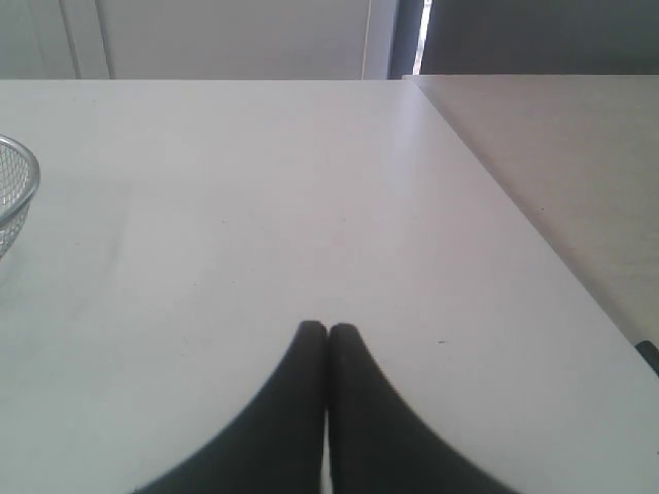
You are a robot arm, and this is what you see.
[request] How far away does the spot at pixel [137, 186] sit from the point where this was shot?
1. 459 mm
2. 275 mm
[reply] 1
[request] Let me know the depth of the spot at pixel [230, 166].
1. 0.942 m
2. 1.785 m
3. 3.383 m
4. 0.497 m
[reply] 4
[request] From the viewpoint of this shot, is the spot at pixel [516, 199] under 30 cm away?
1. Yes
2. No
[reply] 2
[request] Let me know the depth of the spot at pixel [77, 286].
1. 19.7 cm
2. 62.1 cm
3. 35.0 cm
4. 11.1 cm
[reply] 3
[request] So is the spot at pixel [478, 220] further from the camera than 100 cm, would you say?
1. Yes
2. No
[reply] 2
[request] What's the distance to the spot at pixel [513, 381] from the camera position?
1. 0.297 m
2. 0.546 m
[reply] 1
